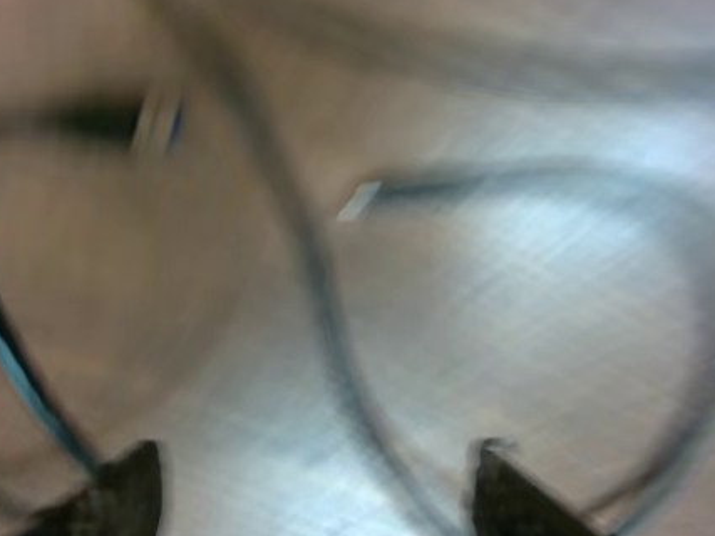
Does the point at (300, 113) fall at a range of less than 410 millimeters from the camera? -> yes
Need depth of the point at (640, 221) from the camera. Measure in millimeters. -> ~165 millimeters
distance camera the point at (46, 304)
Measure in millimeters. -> ~185 millimeters
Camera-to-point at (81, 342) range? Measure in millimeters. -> ~187 millimeters
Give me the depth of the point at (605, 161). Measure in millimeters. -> ~162 millimeters
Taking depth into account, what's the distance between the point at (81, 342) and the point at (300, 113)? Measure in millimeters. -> ~111 millimeters
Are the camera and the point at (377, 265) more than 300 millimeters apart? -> no
